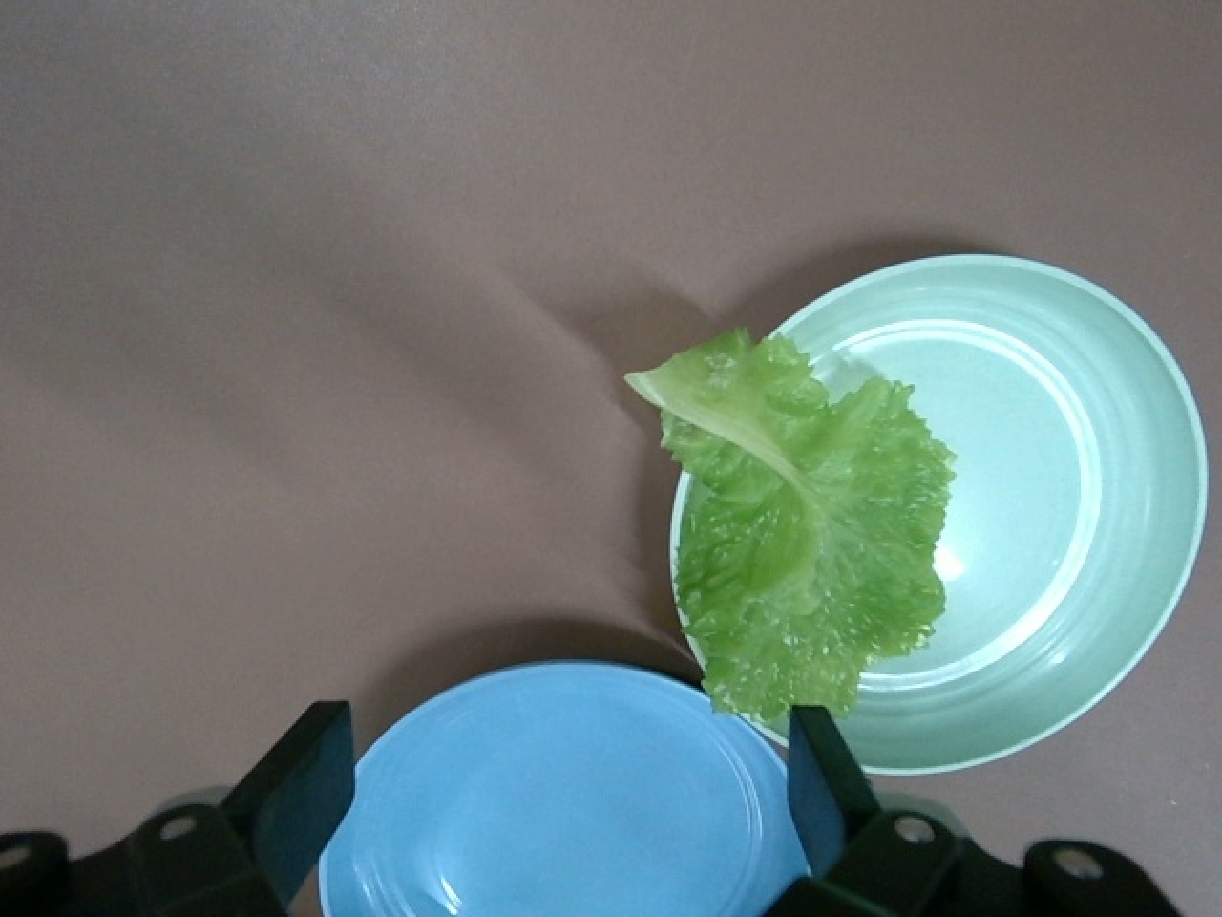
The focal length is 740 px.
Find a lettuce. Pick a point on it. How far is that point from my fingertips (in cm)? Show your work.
Where the fingertips would meet: pixel (570, 747), depth ~ 16.4 cm
Lettuce: pixel (808, 581), depth ~ 24.7 cm
Forward = object depth - fingertip depth = 24.7 - 16.4 = 8.3 cm
Right of the fingertips ~ 7.4 cm
Down from the fingertips ~ -2.4 cm
Straight-line distance = sqrt(forward**2 + right**2 + down**2) = sqrt(8.3**2 + 7.4**2 + (-2.4)**2) = 11.4 cm
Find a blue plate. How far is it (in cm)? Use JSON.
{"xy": [548, 788], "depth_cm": 29.5}
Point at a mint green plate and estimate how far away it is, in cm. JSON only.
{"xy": [1062, 405], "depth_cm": 27.9}
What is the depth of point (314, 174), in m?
0.250
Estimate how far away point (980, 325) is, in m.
0.269
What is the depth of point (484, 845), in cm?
29.7
